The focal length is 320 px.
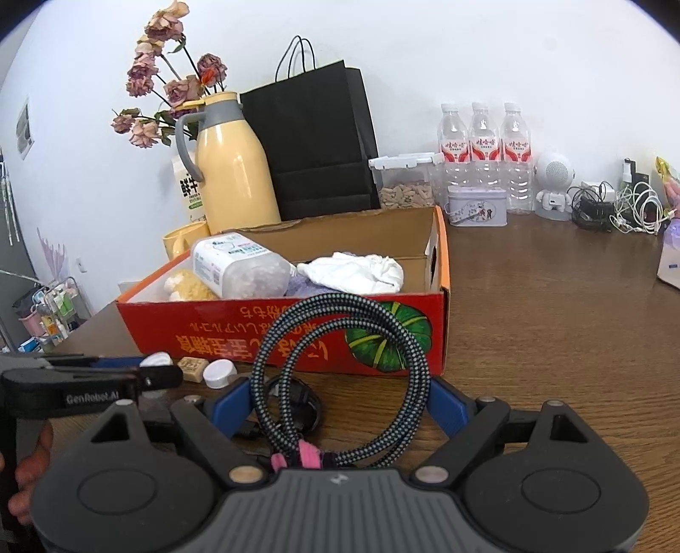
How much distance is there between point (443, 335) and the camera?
20.2cm

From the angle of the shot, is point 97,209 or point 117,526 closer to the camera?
point 117,526

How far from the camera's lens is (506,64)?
0.42 meters

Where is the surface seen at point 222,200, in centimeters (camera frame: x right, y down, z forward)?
(-20.5, -18.5, 50.2)

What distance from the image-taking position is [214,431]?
2.83 inches

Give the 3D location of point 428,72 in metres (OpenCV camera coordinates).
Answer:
(0.176, -0.467, 0.488)

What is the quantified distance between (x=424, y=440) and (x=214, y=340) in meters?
0.19

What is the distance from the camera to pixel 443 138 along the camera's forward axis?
0.52m

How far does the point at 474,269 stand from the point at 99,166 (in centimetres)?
134.2

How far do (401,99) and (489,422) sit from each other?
0.65 meters

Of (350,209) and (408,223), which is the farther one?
(350,209)

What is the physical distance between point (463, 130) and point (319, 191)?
31.0 cm

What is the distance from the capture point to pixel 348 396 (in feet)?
0.72

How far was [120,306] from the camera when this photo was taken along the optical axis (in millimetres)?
277

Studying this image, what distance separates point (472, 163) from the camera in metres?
0.52

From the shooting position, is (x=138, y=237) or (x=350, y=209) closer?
(x=350, y=209)

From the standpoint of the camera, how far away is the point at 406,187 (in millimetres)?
509

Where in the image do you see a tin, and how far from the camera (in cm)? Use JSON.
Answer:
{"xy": [478, 206], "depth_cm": 48.2}
